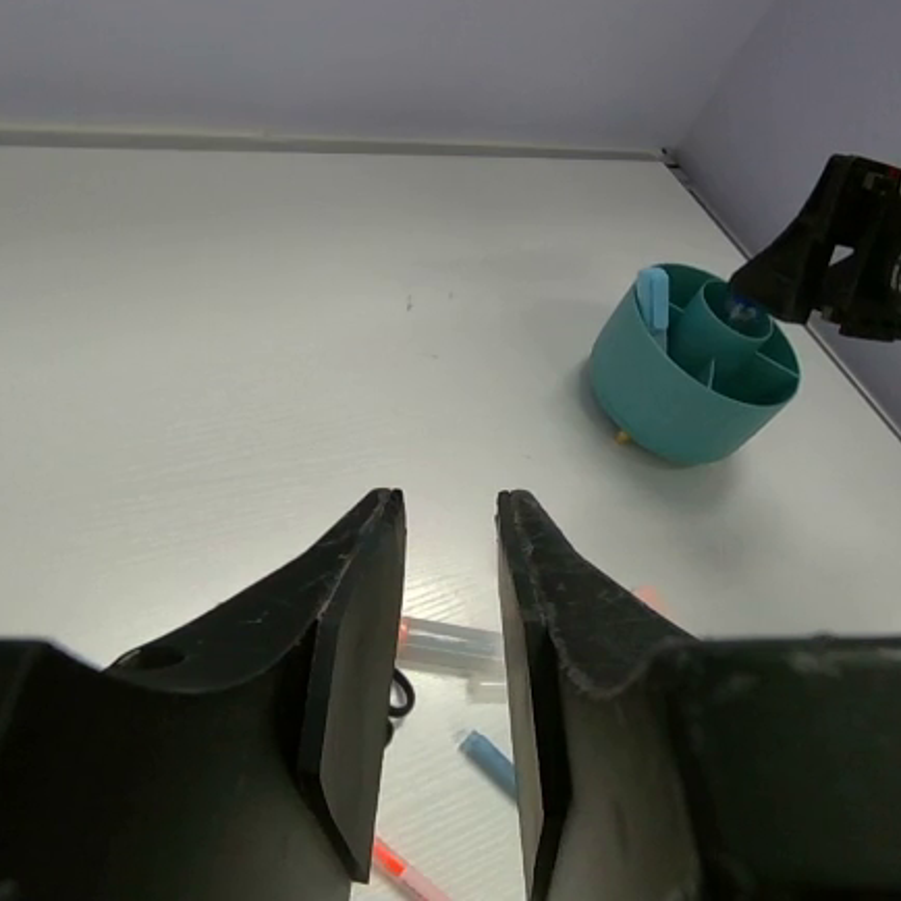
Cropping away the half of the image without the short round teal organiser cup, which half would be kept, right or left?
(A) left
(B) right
(B) right
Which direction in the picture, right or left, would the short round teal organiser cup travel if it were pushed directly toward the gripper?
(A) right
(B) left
(B) left
